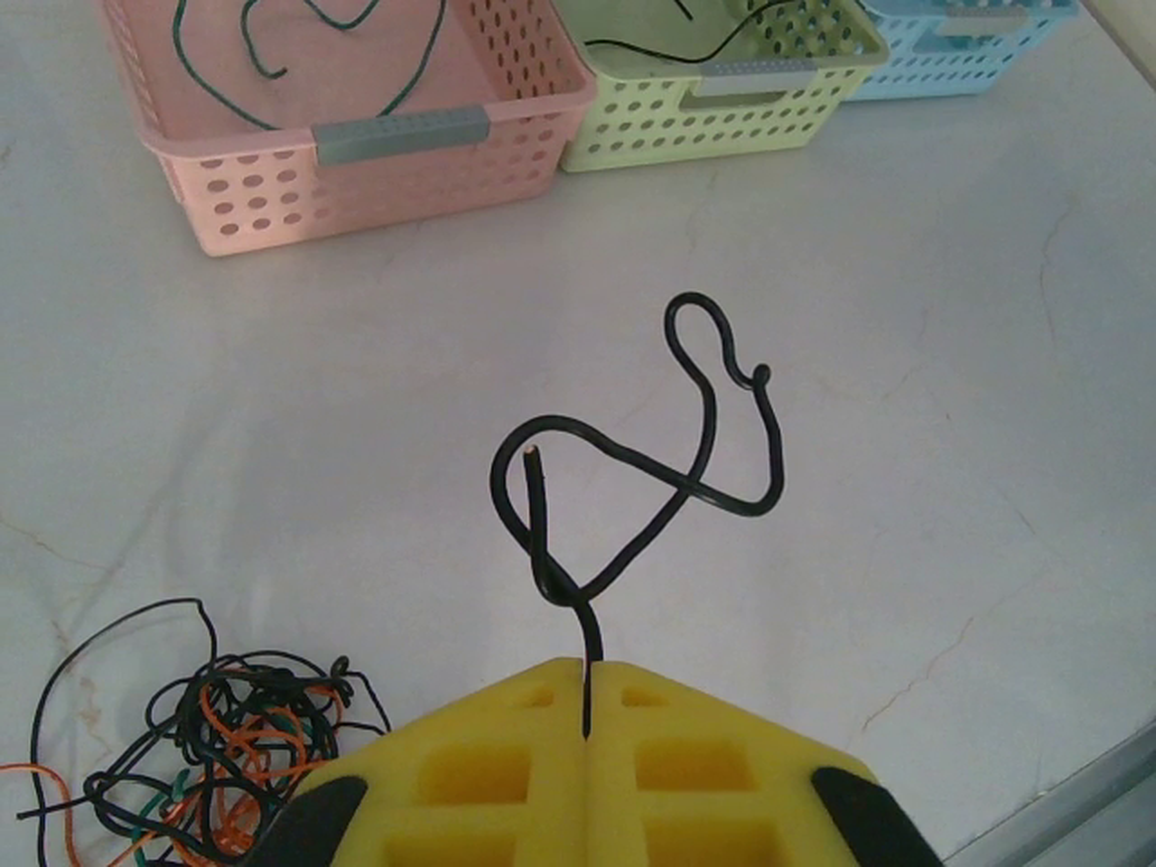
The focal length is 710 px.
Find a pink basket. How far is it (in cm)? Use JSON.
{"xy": [495, 58], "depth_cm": 43.2}
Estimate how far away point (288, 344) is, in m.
0.347
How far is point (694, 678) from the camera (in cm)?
33.0
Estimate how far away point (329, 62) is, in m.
0.420
